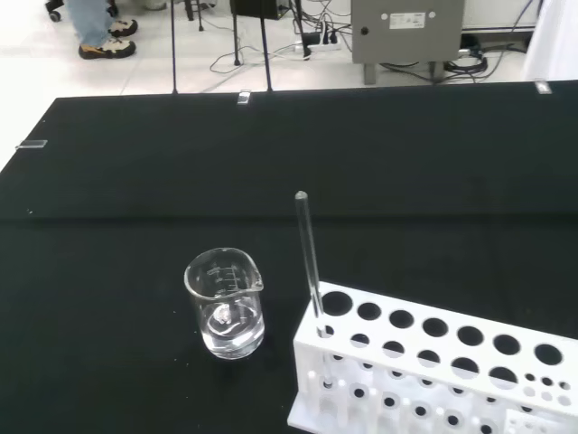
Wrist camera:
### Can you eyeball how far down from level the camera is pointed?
42°.

